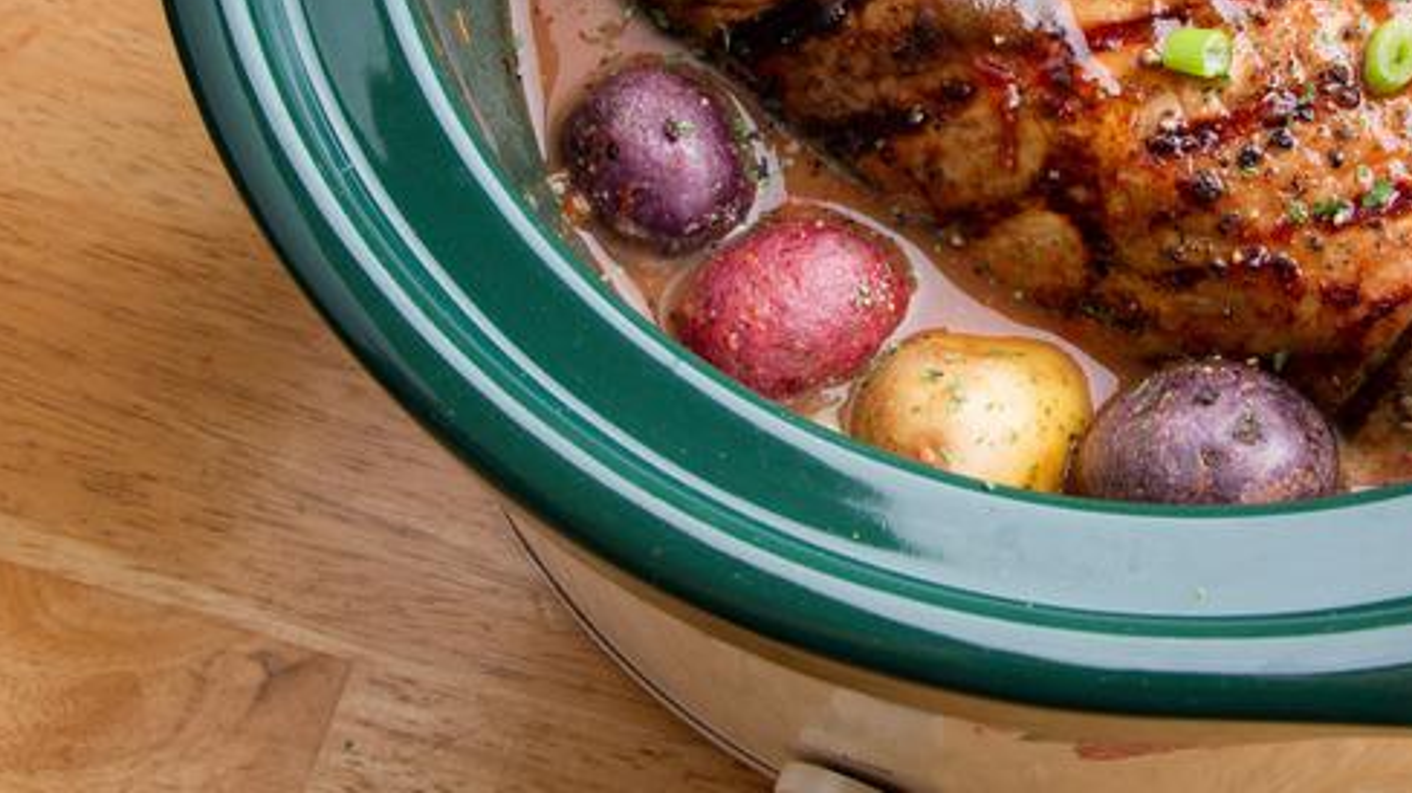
1. Tell me the distance from the viewpoint to the purple potato at 1208,441.
It's roughly 0.589 meters from the lens.
2. Report the longest visible dimension of the baby potato at 976,406.
About 0.042 meters, I think.
3. Tell me how far into the scene the baby potato at 976,406 sits, measured from the camera.
I'd estimate 0.607 meters.
4. Give the true size of the purple potato at 1208,441 along its longest axis.
Probably 0.044 meters.
